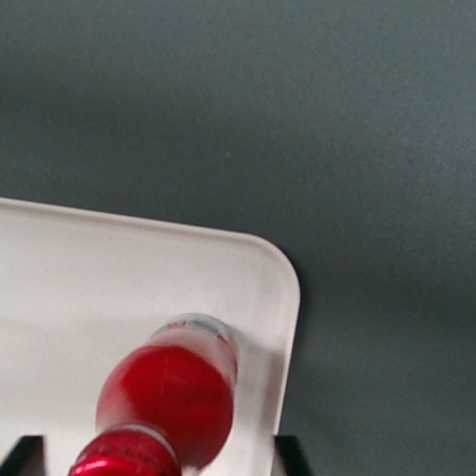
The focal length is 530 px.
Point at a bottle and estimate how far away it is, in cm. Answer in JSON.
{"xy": [165, 405], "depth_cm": 16.2}
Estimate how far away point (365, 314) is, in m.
0.293
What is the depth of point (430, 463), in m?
0.292
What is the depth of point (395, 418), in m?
0.293
